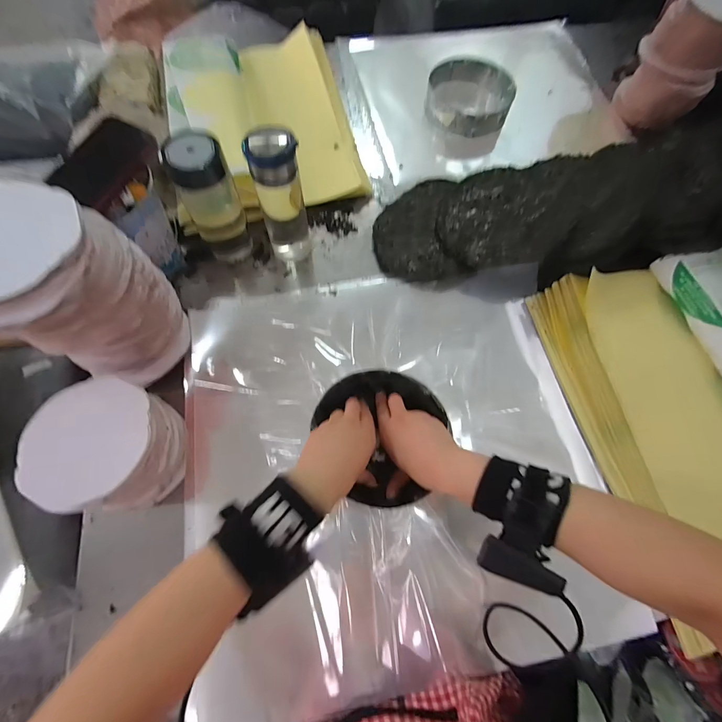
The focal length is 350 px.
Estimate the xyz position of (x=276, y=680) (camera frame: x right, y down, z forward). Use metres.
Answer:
(-0.118, 0.447, 0.496)

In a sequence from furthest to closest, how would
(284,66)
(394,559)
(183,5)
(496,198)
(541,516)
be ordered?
(183,5) > (284,66) > (496,198) > (394,559) > (541,516)

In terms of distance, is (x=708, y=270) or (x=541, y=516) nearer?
(x=541, y=516)

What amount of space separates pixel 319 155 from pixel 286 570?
717 mm

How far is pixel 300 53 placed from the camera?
2.662ft

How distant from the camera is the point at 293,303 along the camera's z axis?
0.572 metres

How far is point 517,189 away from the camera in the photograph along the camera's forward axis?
585 mm

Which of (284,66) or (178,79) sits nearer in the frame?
(178,79)

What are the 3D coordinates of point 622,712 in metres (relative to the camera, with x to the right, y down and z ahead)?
(0.642, 0.864, 0.871)

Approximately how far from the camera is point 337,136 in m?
0.713

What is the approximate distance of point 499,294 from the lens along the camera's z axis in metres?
0.556

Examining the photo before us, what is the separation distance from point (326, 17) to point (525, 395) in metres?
2.583

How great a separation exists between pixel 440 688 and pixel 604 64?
55.31 inches

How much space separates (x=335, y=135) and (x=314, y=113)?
0.221 ft

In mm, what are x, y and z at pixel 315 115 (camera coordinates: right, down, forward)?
(-92, -499, 720)

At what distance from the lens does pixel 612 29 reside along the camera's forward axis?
927 mm

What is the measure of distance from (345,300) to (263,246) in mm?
188

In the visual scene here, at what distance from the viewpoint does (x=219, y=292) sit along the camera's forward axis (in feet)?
1.954

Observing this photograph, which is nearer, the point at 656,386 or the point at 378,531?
the point at 378,531

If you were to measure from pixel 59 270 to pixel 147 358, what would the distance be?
202mm

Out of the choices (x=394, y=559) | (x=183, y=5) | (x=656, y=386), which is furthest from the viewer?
(x=183, y=5)

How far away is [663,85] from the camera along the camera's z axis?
2.260 ft

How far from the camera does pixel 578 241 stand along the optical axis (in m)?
0.537
